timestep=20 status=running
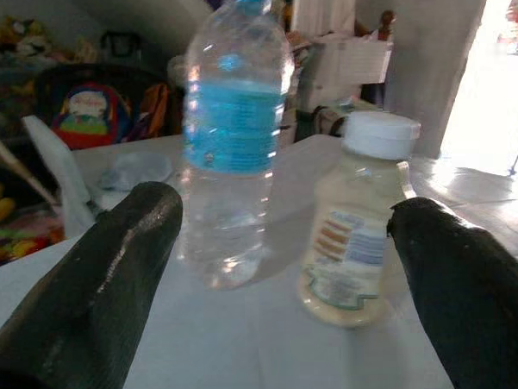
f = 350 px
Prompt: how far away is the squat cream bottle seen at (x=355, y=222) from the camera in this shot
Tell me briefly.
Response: About 197 mm from the camera.

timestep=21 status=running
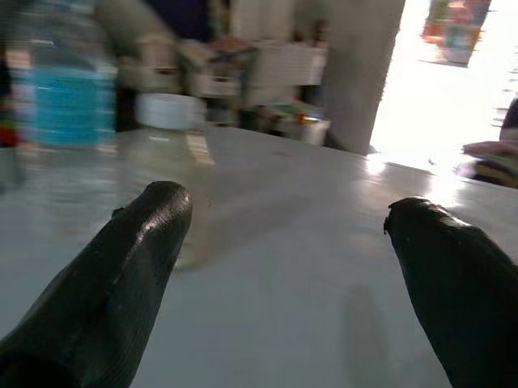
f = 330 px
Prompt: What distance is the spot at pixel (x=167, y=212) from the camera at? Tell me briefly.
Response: Estimated at 85 mm.

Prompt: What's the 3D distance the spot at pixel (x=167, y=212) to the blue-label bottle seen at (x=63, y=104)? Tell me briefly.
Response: Roughly 201 mm.

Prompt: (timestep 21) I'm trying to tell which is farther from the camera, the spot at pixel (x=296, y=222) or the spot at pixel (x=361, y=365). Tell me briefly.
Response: The farther one is the spot at pixel (x=296, y=222).

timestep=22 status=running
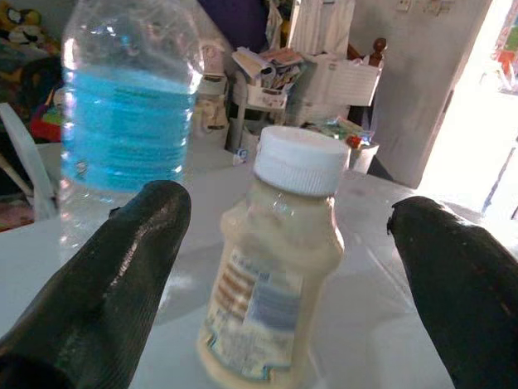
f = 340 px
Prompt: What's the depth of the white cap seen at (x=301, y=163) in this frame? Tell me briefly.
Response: It's 133 mm away.

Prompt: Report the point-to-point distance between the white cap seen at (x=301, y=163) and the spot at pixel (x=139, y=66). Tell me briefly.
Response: 82 mm

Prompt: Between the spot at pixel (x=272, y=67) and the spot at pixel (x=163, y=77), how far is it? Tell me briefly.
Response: Around 1375 mm, point to point.

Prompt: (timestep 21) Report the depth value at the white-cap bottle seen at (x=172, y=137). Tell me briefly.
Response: Looks like 229 mm.

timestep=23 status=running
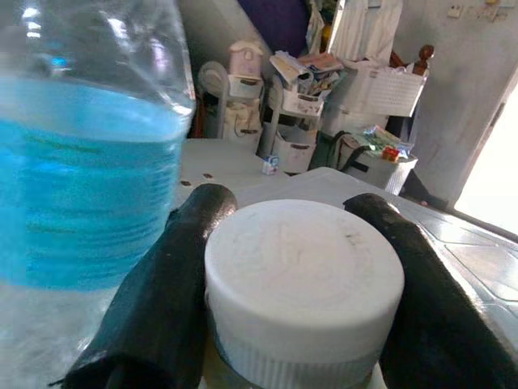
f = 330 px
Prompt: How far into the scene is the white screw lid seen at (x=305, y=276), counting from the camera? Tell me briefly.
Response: Looks like 56 mm.

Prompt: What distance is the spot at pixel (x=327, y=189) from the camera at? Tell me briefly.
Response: Close to 528 mm.

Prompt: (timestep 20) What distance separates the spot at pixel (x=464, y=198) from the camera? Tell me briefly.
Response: Estimated at 477 mm.

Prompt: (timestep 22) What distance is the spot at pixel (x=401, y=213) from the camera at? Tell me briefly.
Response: The depth is 96 mm.

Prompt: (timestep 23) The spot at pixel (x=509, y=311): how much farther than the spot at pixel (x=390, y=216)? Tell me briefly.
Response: Depth difference is 246 mm.

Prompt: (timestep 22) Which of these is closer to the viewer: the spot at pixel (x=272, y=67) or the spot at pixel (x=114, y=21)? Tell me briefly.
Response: Pretty sure it's the spot at pixel (x=114, y=21).

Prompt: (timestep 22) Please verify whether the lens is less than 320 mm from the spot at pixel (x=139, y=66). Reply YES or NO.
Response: YES

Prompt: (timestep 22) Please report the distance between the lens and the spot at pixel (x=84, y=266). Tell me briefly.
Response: Maybe 61 mm.

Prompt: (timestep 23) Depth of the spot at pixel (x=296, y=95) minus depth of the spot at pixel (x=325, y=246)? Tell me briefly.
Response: 1295 mm, approximately.

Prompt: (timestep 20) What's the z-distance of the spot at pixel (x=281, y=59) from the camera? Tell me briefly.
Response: Estimated at 205 mm.

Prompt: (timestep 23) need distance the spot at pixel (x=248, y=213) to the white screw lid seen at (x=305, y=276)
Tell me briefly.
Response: That's roughly 19 mm.

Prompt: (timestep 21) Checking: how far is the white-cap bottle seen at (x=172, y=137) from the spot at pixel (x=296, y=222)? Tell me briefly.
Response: 193 mm

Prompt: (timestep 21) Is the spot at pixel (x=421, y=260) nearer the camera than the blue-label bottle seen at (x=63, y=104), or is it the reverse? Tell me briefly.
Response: The spot at pixel (x=421, y=260) sits closer.

